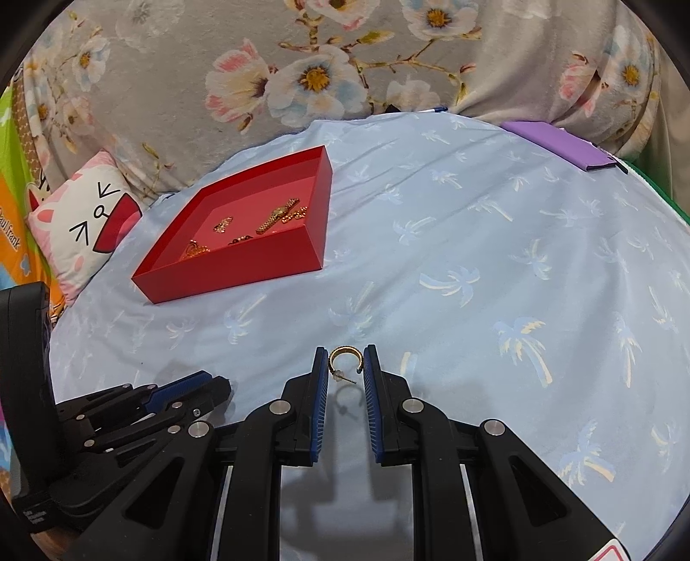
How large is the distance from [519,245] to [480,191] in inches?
4.26

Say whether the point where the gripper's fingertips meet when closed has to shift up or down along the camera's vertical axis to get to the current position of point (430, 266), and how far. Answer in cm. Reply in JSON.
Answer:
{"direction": "up", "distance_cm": 5.6}

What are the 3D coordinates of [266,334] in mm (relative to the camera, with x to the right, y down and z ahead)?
(-65, 35, 206)

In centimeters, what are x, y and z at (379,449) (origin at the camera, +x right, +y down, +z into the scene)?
(0.9, 4.5, 6.5)

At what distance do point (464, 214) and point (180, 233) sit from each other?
39.4cm

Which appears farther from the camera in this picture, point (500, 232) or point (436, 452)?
point (500, 232)

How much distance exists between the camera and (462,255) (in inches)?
8.36

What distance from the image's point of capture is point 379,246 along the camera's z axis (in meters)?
0.249

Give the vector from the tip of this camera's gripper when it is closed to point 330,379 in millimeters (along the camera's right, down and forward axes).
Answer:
(-12, 20, 35)

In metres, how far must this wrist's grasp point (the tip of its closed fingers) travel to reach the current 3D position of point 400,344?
0.053

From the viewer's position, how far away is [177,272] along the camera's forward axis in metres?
0.242

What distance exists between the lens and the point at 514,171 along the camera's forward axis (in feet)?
0.985

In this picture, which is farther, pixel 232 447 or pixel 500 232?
pixel 500 232

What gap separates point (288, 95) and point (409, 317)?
1.878 feet

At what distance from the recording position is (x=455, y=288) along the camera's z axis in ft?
0.626

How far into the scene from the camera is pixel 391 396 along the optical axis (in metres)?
0.086

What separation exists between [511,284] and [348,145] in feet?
1.290

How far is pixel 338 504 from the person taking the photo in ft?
0.356

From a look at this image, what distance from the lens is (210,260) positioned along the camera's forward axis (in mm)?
231

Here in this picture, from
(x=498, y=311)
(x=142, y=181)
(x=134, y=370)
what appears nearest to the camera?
(x=498, y=311)

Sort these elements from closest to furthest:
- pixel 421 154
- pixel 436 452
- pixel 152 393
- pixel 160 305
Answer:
pixel 436 452
pixel 152 393
pixel 160 305
pixel 421 154

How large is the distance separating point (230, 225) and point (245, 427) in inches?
14.18

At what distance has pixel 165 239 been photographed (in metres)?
0.320

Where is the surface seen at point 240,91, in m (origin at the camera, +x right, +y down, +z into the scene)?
(-0.241, -0.450, 0.446)

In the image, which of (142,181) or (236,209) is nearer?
(236,209)

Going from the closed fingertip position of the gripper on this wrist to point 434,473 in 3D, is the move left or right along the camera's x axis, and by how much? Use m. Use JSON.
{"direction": "right", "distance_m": 0.020}

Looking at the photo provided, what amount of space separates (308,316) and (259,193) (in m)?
0.305
